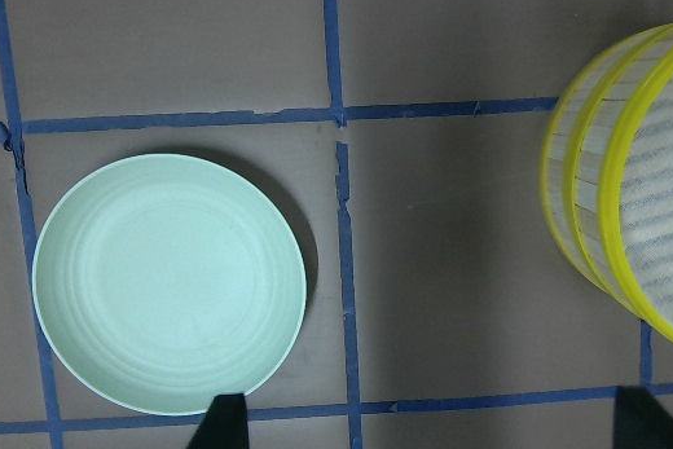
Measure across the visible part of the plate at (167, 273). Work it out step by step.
Physical size: about 19.9 cm
Edges: (44, 333), (291, 233)
Size in the image = sqrt((291 - 44)^2 + (333 - 233)^2) = 266 px
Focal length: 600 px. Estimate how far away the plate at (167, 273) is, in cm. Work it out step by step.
Distance from the camera = focal length * physical size / size in the image = 600 * 19.9 / 266 = 44.9 cm
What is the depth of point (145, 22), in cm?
44.3
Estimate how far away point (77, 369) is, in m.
0.46
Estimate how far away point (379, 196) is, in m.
0.47
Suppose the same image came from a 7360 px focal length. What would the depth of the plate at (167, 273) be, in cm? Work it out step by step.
Distance from the camera = focal length * physical size / size in the image = 7360 * 19.9 / 266 = 550.6 cm
